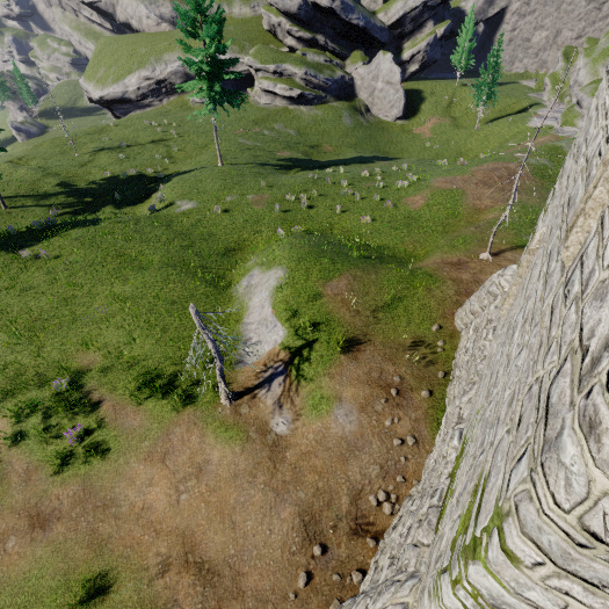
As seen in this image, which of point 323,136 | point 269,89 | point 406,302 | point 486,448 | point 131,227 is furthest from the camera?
point 269,89

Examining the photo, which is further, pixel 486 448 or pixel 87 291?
pixel 87 291

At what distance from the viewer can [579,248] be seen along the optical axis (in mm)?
4253

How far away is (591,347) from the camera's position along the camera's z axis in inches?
109

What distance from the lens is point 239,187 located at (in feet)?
96.8

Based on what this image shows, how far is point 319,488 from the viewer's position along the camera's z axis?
1119 centimetres

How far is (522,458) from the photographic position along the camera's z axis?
3455 millimetres

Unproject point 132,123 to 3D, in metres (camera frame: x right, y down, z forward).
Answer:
(-21.18, -22.43, 46.68)

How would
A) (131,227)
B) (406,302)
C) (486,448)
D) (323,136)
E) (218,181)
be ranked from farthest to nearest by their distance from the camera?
(323,136) → (218,181) → (131,227) → (406,302) → (486,448)

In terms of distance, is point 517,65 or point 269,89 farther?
point 517,65

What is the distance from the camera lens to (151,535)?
11.4m

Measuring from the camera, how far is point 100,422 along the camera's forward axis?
14.2 meters

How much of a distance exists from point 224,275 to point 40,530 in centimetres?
1283

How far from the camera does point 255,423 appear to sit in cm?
1287

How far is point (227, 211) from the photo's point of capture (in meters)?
26.2

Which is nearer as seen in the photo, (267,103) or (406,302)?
(406,302)

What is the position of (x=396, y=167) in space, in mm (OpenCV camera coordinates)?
(8593, -12792, 34171)

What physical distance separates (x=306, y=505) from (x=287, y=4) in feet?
202

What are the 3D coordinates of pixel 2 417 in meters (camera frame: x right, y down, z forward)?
(-11.43, 4.26, 14.66)

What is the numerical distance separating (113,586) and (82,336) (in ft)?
32.0

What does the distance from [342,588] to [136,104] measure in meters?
65.9

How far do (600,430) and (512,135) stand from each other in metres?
52.4

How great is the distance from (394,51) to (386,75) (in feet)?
32.6
